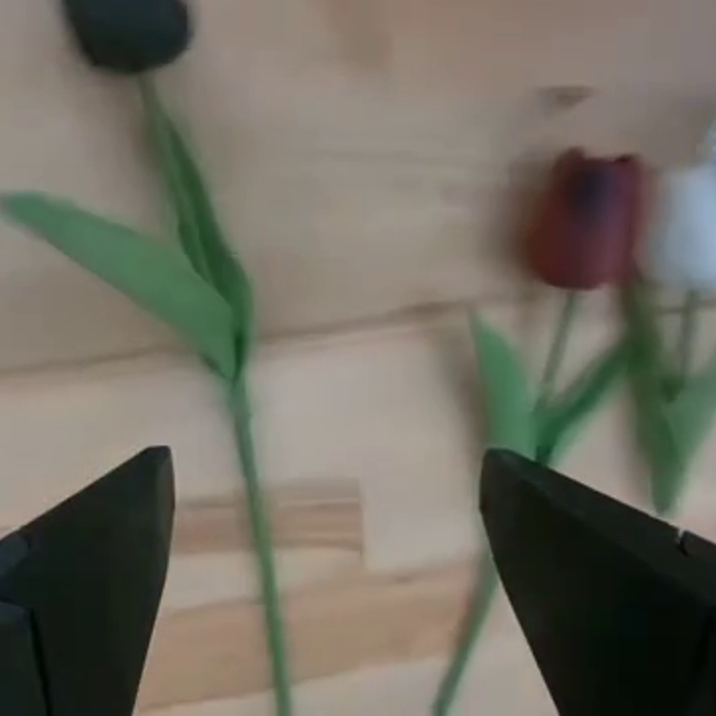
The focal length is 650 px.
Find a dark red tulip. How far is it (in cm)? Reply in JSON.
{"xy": [581, 237], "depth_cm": 21.8}
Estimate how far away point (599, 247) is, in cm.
21.8
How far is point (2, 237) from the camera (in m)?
0.202
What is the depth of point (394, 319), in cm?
23.8
